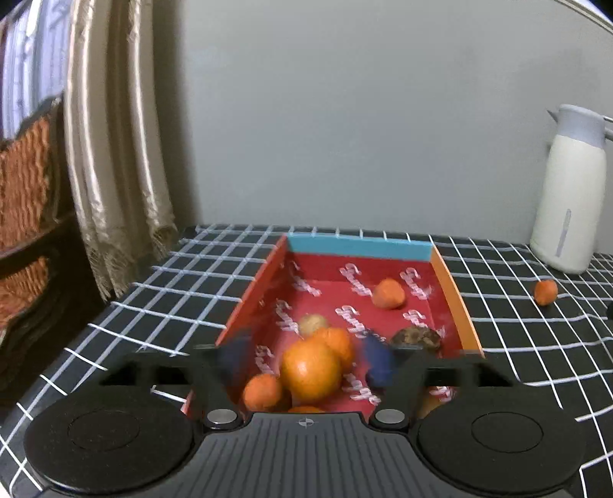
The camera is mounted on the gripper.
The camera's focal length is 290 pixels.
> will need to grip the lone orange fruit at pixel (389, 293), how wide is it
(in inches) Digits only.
1.4
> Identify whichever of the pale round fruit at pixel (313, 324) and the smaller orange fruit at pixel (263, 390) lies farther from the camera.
pale round fruit
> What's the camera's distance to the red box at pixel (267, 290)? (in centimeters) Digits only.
25.7
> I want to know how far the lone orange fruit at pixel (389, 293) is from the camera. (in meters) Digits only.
0.272
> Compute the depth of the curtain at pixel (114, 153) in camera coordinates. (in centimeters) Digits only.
43.6
